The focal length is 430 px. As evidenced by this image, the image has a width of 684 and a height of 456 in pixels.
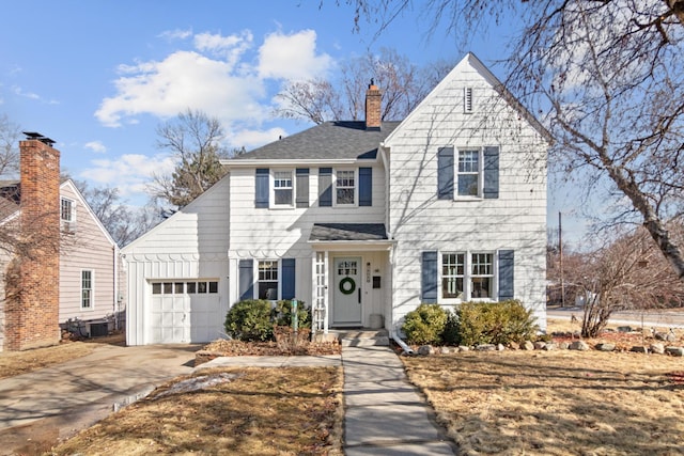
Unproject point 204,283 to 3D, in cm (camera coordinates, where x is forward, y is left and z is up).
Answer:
(1441, 464, -188)

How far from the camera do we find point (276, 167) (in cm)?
1370

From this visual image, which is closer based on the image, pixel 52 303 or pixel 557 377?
pixel 557 377

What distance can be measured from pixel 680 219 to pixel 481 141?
515cm

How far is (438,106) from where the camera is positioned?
40.9ft

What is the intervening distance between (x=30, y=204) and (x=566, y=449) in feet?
53.3

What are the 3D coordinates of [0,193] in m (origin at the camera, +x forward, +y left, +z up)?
(14.62, 11.70, 1.17)

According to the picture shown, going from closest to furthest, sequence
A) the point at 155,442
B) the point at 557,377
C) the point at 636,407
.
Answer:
the point at 155,442 → the point at 636,407 → the point at 557,377

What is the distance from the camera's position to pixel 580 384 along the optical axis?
738 centimetres

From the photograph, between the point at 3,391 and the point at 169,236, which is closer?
the point at 3,391

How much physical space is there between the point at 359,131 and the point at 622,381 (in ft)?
35.7

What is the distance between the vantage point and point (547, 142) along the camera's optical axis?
33.9ft

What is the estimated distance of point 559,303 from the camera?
35.7 m

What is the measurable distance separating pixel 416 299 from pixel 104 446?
865 centimetres

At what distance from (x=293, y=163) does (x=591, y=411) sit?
10.2m

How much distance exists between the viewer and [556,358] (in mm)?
9688

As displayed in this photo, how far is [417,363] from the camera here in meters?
9.30

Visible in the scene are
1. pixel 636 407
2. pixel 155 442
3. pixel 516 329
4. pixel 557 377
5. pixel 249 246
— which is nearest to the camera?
pixel 155 442

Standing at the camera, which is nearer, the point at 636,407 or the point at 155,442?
the point at 155,442

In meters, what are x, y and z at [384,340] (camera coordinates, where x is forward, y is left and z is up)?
(11.80, -1.17, -3.10)

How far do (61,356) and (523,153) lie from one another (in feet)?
48.0

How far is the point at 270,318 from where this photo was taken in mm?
12586

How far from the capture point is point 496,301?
478 inches
